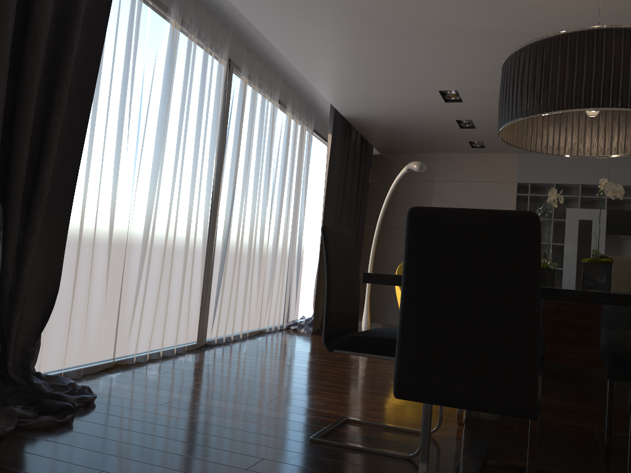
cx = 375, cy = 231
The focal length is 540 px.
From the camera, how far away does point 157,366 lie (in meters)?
3.67

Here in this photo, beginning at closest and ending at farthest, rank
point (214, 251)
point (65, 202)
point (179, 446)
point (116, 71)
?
point (179, 446)
point (65, 202)
point (116, 71)
point (214, 251)

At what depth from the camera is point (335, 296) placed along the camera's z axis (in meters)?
2.46

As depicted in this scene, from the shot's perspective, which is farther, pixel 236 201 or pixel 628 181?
pixel 628 181

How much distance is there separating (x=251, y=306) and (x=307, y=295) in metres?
1.79

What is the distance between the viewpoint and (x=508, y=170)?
7.38 m

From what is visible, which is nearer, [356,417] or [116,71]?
[356,417]

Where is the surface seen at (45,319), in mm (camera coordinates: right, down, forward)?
(-1611, 432, 2652)

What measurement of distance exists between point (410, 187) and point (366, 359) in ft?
12.1

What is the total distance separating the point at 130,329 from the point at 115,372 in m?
0.29

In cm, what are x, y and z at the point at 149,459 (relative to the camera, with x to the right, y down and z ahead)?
(-84, 85, 202)

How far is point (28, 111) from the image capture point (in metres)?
2.49

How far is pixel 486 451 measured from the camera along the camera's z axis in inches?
90.2

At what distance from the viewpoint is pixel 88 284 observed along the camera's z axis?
10.4 feet

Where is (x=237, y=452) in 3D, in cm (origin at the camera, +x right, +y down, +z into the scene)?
(-55, 89, 217)

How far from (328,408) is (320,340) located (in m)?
2.62

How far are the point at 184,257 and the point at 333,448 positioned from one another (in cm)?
231

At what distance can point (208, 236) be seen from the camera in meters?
4.47

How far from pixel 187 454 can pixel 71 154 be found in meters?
1.67

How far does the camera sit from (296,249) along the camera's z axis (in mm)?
6467

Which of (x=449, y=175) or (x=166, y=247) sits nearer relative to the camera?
(x=166, y=247)

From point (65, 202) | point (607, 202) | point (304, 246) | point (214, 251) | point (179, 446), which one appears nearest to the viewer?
point (179, 446)

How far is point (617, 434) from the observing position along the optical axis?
2144mm
